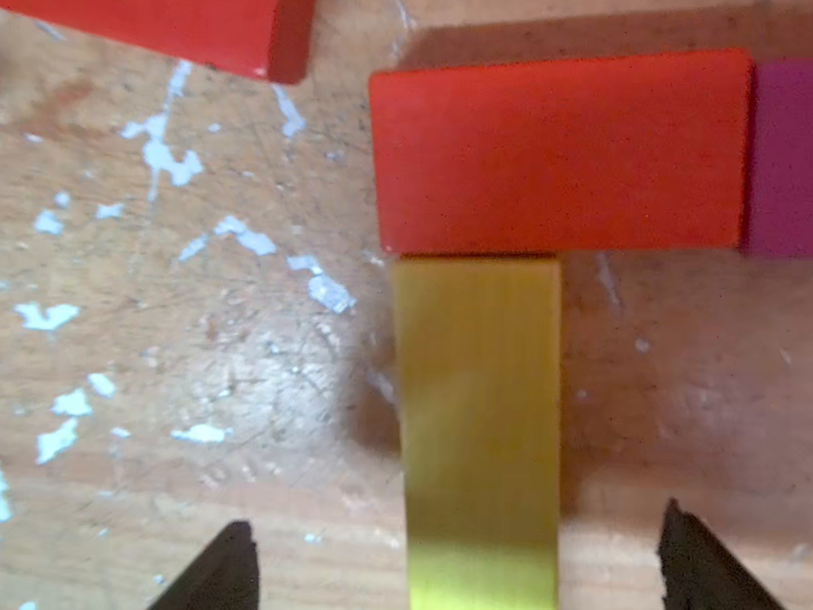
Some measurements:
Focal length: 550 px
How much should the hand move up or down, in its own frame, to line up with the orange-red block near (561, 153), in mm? up 60 mm
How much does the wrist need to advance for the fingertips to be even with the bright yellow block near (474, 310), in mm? 17 mm
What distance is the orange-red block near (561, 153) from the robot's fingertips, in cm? 6.5 cm
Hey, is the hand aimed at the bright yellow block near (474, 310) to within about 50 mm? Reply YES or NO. YES
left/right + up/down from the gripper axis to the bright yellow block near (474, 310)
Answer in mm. right 1 mm; up 35 mm
